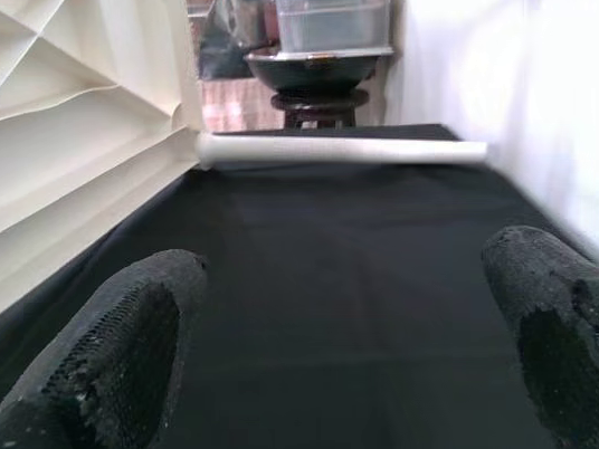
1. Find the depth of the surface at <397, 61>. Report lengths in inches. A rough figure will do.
49 inches.
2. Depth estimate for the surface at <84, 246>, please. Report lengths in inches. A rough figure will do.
18 inches.
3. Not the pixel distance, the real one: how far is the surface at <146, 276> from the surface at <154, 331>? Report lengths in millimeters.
Approximately 10 millimeters.
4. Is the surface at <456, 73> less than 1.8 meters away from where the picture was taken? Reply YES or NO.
YES
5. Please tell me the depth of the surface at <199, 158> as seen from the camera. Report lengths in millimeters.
Close to 674 millimeters.
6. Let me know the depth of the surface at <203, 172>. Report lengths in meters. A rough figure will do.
I'd estimate 0.68 meters.
